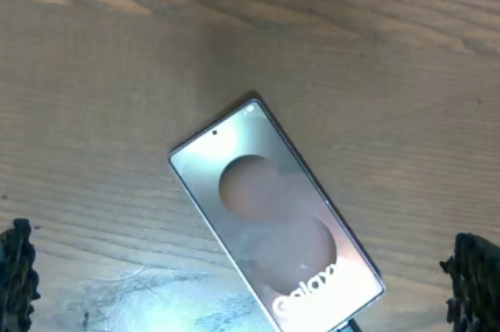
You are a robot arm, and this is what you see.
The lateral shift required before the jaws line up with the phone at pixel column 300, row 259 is 0.032 m to the right.
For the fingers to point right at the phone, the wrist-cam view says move down.
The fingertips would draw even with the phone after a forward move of 0.155 m.
